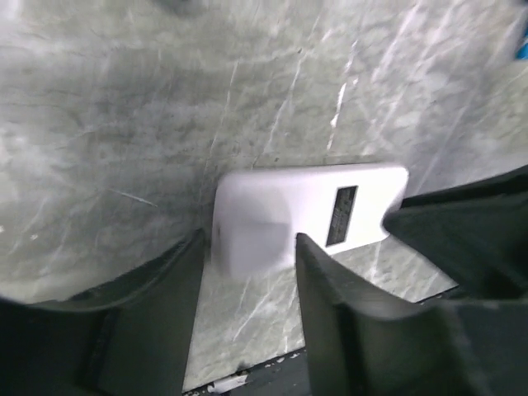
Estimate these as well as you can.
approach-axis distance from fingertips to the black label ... 35 millimeters
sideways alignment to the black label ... Right by 51 millimeters
